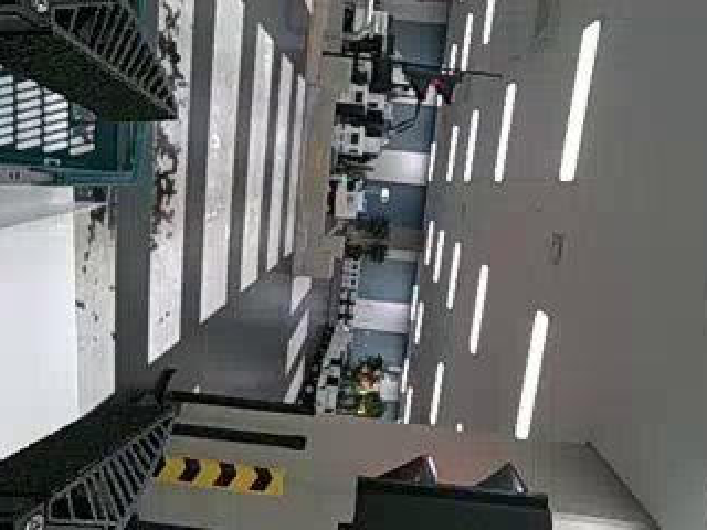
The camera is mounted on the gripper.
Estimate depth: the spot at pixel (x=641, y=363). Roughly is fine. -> 9 ft or so.
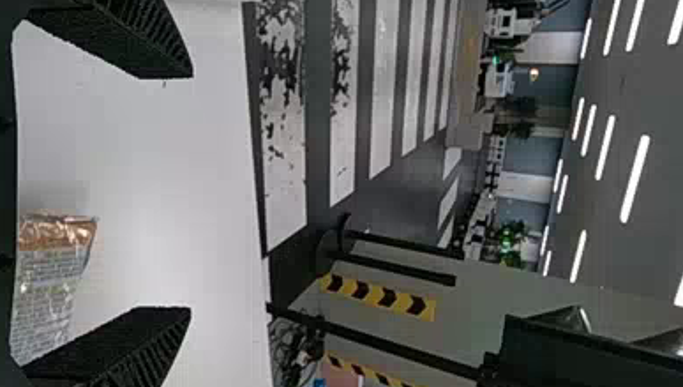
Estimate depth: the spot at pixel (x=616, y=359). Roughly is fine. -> 4 ft or so.
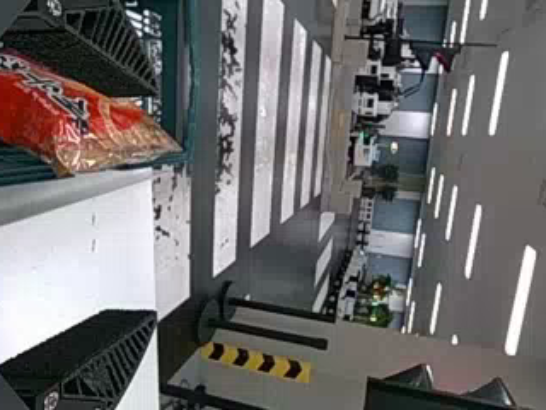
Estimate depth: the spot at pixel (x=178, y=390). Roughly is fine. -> 6 ft or so.
